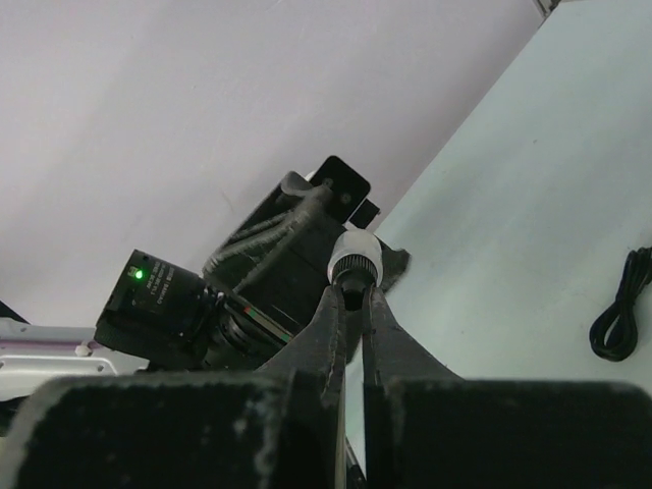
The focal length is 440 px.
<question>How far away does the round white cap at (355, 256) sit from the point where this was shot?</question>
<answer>15.8 centimetres</answer>
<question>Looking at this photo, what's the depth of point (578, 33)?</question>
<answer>61.7 centimetres</answer>
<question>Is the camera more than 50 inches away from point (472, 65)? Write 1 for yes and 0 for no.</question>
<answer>0</answer>
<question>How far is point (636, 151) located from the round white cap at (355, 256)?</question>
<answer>44.6 centimetres</answer>
